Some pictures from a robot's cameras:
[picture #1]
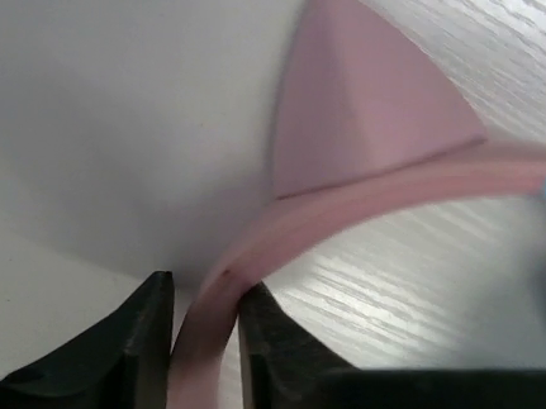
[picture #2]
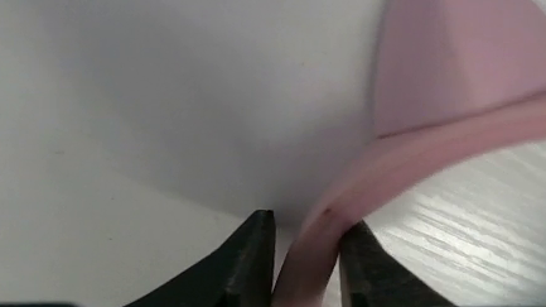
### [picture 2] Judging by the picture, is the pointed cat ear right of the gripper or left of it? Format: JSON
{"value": "right"}

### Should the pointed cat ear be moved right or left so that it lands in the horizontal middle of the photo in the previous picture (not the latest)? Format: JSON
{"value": "left"}

